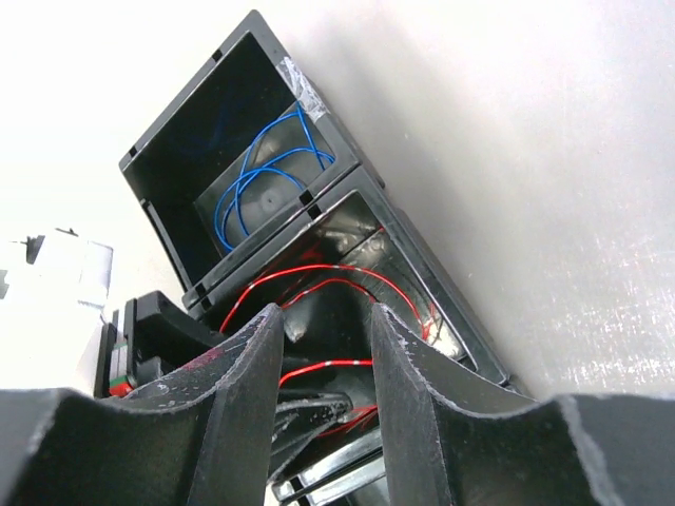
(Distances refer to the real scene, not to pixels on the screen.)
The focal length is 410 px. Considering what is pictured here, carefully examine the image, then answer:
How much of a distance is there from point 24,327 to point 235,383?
0.109 meters

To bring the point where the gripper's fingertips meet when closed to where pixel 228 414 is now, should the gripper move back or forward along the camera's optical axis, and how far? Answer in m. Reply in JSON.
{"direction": "back", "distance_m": 0.080}

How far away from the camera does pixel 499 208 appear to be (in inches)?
9.85

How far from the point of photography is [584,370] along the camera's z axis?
0.745 ft

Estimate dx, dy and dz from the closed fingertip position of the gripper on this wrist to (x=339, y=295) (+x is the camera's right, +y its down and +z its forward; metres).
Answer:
(0.005, 0.007, 0.143)

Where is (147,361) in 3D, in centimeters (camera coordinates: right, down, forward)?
(-8.9, 4.9, 19.1)

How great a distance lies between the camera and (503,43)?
253 mm

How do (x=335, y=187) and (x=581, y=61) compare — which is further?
(x=581, y=61)

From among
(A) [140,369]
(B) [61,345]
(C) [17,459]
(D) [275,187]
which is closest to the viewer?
(C) [17,459]

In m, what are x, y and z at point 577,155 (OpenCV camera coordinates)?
(0.137, -0.058, 0.233)

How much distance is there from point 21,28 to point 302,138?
419 millimetres

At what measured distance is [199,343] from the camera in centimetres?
21.5

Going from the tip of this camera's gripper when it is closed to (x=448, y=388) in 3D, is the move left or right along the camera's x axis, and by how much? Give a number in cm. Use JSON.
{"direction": "right", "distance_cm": 2.5}

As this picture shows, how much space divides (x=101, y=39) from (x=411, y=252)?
1.406 ft

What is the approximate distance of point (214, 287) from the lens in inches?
9.56

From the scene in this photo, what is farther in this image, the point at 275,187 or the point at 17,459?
the point at 275,187

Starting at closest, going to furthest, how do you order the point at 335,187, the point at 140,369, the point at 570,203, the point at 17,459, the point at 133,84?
the point at 17,459 < the point at 140,369 < the point at 335,187 < the point at 570,203 < the point at 133,84

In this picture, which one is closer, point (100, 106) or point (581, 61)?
point (581, 61)

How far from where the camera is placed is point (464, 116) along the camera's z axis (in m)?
0.261

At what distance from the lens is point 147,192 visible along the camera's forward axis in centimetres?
31.3

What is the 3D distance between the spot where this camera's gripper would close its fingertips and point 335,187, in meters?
0.082

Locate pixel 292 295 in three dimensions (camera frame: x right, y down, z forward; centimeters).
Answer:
(-3.3, 2.9, 30.5)

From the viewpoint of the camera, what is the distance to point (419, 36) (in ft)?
0.908

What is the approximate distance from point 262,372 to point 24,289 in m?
0.095

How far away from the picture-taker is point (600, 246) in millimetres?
226

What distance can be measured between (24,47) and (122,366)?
0.507 metres
